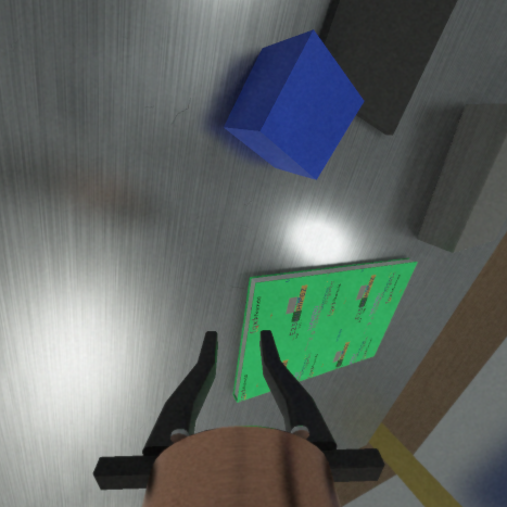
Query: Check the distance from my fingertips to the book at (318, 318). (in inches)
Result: The gap is 8.1 inches.
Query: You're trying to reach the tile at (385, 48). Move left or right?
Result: Right.
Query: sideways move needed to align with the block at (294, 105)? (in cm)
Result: 3.3 centimetres to the right, more or less.
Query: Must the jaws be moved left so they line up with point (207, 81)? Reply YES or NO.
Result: YES
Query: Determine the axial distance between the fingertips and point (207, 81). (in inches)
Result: About 4.1 inches along the axis.
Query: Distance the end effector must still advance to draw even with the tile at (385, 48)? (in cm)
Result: About 15.4 centimetres, forward only.
